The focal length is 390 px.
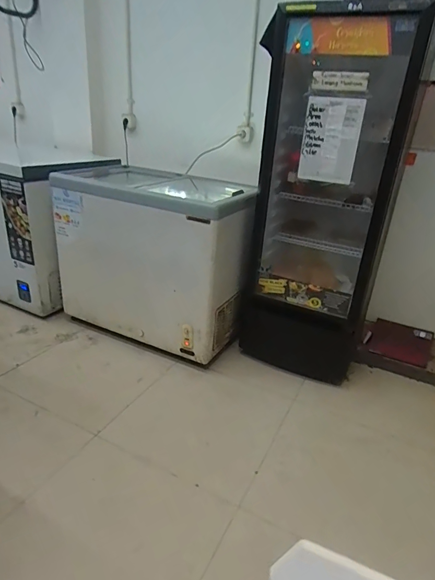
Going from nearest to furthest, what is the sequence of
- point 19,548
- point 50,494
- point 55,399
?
1. point 19,548
2. point 50,494
3. point 55,399

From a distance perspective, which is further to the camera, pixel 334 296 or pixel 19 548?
pixel 334 296

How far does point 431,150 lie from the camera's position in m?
1.807

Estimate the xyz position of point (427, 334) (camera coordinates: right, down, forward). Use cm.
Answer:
(117.8, 24.9, 214.0)

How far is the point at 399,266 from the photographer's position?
7.001 feet

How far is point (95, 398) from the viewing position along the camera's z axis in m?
1.781

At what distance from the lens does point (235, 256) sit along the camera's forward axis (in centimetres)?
183.3

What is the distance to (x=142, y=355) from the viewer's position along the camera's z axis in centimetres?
192.3

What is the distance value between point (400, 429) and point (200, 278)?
1095 millimetres

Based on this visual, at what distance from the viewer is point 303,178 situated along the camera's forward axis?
5.223 ft

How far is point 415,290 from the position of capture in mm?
2141

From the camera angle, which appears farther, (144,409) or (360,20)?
(144,409)

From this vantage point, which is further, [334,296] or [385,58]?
[334,296]

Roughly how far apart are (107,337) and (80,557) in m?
1.085

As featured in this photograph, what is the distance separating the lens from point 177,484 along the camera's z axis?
4.347 ft

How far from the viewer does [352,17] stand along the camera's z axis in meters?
1.290

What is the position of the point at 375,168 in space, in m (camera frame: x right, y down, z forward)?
(0.627, -0.480, 1.538)

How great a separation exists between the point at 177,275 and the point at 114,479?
2.947ft

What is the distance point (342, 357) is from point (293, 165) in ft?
3.005

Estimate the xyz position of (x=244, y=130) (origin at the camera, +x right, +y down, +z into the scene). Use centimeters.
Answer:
(14.9, -86.3, 213.2)

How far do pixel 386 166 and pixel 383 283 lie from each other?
93.6 centimetres

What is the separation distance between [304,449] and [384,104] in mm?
1305

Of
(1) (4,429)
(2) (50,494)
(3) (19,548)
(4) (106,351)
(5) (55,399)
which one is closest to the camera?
(3) (19,548)
